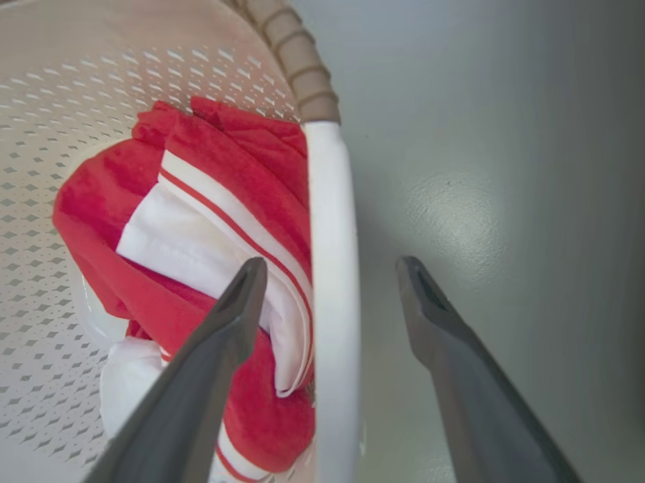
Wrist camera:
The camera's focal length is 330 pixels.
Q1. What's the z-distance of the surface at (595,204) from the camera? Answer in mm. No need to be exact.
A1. 177 mm.

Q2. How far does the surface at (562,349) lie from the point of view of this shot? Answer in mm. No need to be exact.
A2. 190 mm.

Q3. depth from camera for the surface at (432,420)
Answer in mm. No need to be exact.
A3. 209 mm.

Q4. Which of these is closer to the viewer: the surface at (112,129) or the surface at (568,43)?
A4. The surface at (568,43).

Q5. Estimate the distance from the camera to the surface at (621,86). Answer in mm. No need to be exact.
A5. 168 mm.

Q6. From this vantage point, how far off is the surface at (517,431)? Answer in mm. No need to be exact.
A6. 55 mm.

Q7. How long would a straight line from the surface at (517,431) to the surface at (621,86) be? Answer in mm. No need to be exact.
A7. 205 mm.

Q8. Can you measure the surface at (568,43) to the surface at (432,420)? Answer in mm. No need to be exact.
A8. 234 mm.

